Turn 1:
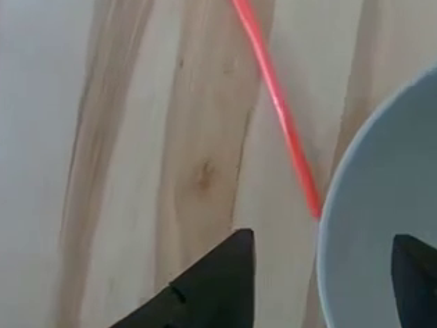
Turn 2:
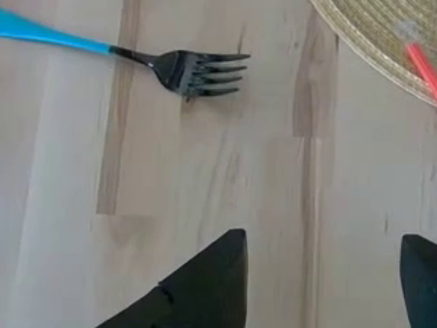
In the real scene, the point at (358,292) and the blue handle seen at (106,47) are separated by 19.8cm, point to point.
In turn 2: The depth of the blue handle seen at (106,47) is 27.8cm.
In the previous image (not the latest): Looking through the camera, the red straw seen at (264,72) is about 22.3cm away.
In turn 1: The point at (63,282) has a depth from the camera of 24.2cm.
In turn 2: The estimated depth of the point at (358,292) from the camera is 21.5cm.
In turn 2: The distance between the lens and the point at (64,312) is 25.8cm.
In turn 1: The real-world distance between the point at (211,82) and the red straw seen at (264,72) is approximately 2.7cm.
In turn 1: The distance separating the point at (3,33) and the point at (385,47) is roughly 18.7cm.
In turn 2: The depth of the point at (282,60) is 25.0cm.
